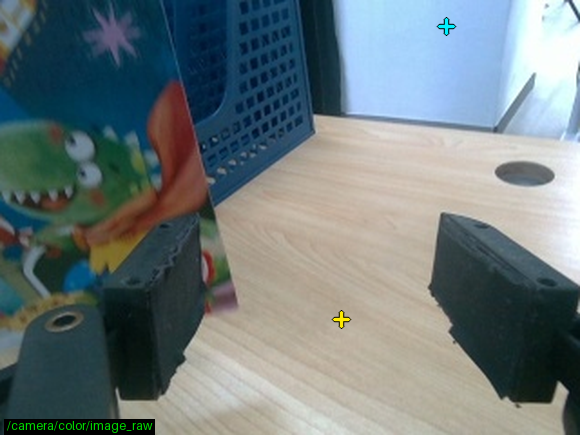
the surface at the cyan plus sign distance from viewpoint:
1599 millimeters
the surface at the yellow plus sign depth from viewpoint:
269 millimeters
